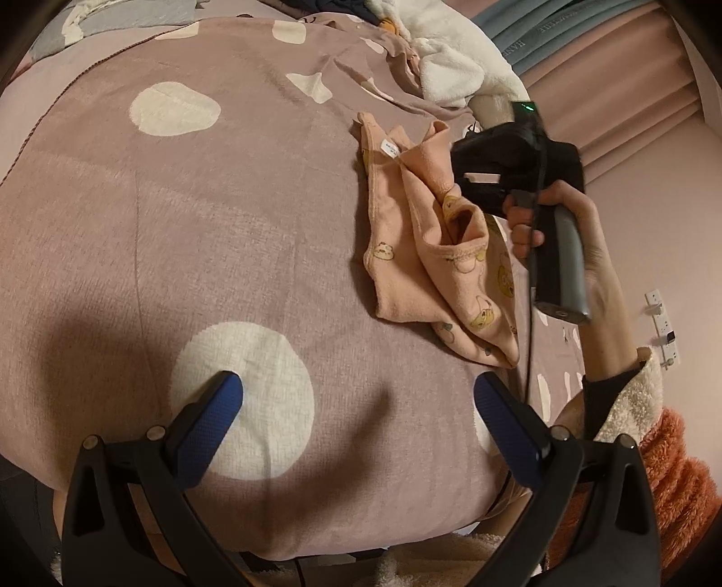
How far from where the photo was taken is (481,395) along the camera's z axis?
103 millimetres

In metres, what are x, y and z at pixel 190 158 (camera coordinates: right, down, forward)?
(-0.091, -0.073, 0.114)

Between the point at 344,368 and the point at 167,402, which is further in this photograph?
the point at 344,368

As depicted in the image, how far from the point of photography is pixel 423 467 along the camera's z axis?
13.2cm

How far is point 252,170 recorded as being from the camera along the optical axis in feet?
0.451

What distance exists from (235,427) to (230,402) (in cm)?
1.1

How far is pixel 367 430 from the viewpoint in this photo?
0.121 m

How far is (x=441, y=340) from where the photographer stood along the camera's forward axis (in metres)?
0.182

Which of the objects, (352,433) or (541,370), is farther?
(541,370)

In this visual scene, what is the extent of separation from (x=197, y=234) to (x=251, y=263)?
0.029m

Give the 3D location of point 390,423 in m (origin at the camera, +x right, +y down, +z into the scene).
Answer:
(0.015, 0.065, 0.131)

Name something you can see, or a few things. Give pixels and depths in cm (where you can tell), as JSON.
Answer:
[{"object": "fleece-cuffed sleeve", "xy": [641, 398]}, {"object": "mauve bedspread", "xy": [226, 203], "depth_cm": 12.0}, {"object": "small peach garment", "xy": [433, 253], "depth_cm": 15.3}, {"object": "white fleece blanket", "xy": [451, 68], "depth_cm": 41.8}]

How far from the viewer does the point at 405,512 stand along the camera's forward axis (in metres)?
0.113

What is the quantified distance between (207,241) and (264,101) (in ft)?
0.467

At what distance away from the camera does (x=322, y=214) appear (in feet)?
0.523

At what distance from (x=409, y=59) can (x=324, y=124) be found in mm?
418

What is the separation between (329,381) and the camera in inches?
4.71

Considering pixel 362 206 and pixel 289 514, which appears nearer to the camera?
pixel 289 514
